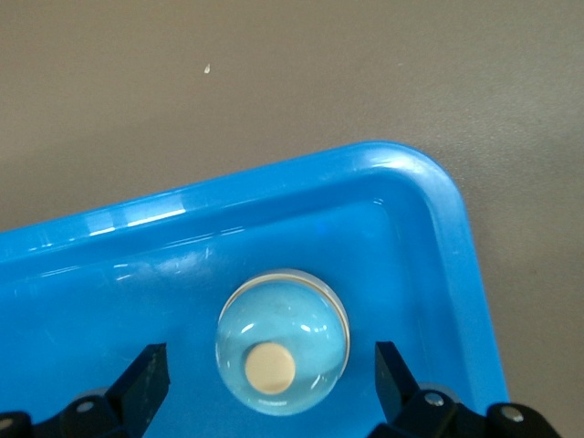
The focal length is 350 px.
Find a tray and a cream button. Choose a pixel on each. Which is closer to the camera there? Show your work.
Tray: at (106, 282), depth ≈ 19.0 cm
Cream button: at (270, 367), depth ≈ 13.8 cm
Comparison: 13.8 < 19.0
Closer to the camera: cream button
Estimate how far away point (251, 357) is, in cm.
13.9
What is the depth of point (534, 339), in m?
0.169
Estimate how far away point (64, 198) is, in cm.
19.5
